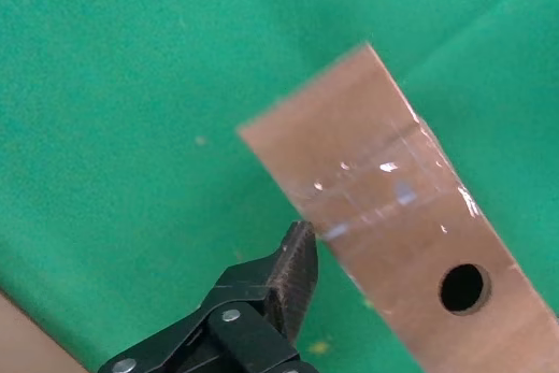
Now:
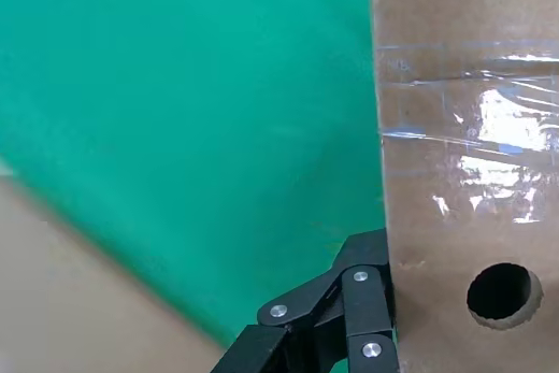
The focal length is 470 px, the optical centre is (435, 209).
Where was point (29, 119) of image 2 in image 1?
out of view
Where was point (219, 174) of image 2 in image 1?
[82, 167]
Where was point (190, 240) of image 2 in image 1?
[40, 241]
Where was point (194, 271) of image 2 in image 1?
[43, 277]
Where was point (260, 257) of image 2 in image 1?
[130, 267]
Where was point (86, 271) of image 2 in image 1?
out of view
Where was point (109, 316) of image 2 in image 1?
out of view
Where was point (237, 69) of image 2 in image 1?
[111, 43]
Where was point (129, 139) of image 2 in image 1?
out of view
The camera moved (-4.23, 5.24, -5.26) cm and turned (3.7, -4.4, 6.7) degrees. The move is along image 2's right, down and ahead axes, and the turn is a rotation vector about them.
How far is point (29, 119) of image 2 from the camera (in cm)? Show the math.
Same point in image 1: out of view, so can't triangulate
Estimated depth ≈ 38.1 cm
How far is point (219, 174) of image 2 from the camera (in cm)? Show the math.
Same point in image 1: (82, 167)
Lens distortion: small
With the camera's turn undone = (82, 167) rotated by (-3.7, 4.4, -6.7) degrees = (135, 236)
Shift in x = 135 - 219 = -84 px
Pixels from centre = 135 - 435 = -300 px
Depth = (focal length · move right - pixels from centre · move ahead) / shift = (470 · (-4.23) - (-300) · (-5.26)) / (-84) = (-1988.1 - 1578) / (-84) = -3566.1 / (-84) = 42.5 cm
